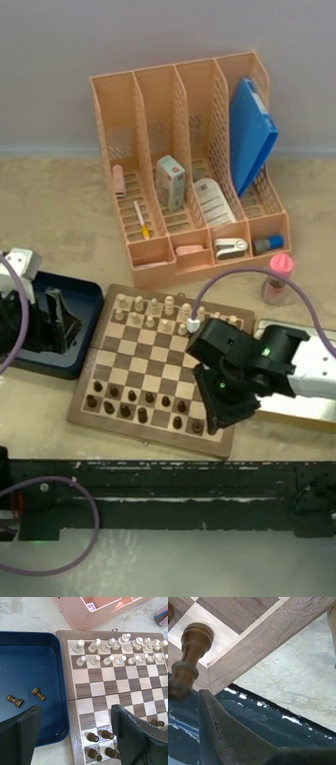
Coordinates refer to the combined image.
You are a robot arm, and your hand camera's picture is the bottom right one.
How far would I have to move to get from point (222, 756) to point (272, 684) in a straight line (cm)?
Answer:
15.8 centimetres
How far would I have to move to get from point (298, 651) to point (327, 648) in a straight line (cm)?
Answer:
1.7 centimetres
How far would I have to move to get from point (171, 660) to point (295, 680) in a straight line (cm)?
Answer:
8.8 centimetres
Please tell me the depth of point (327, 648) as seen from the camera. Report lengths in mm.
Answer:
205 millimetres
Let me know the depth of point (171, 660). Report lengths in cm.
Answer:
18.7 centimetres
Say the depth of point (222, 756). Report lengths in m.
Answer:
0.072 metres
